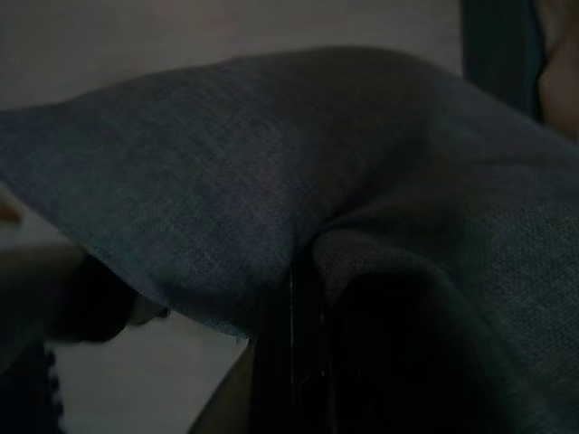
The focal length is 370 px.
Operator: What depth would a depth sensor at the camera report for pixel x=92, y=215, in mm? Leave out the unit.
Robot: 88
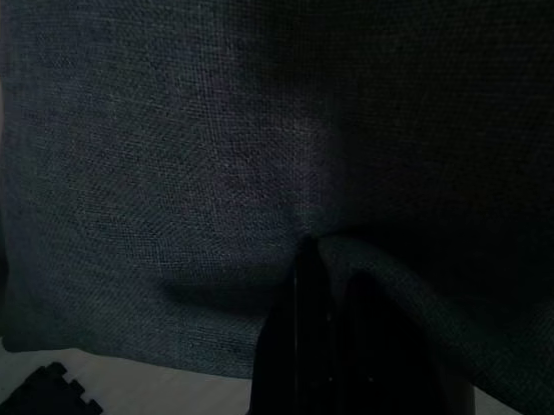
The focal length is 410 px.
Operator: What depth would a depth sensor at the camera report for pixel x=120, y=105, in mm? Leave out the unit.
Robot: 81
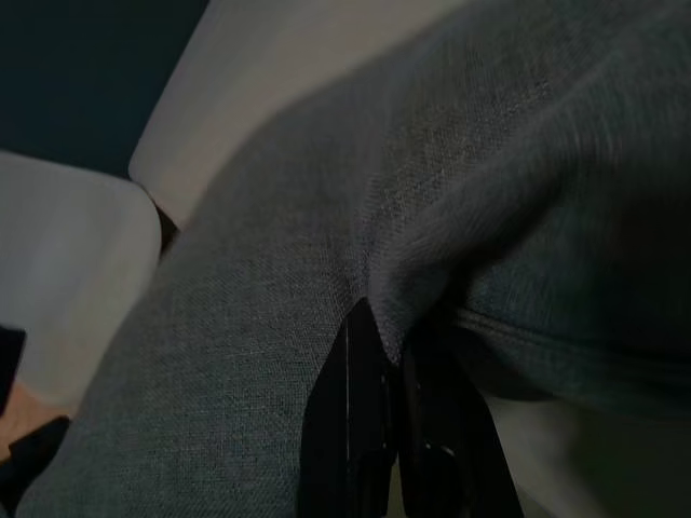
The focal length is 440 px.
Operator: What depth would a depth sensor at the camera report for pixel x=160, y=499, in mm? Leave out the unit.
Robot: 105
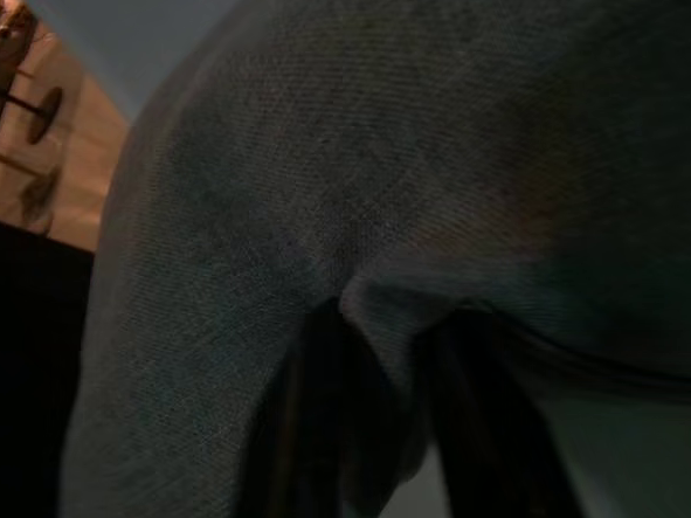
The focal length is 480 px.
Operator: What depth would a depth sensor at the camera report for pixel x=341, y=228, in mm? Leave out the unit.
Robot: 92
